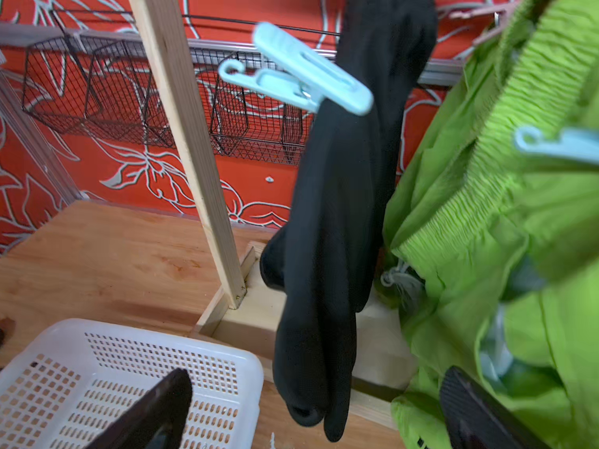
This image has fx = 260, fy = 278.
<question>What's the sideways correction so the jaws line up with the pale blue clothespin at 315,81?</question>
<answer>0.2 centimetres left</answer>
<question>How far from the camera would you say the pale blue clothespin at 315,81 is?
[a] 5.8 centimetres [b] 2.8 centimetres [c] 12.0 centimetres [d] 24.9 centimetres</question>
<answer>[c]</answer>
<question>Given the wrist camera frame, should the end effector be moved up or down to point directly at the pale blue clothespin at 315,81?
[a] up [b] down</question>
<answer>[a]</answer>
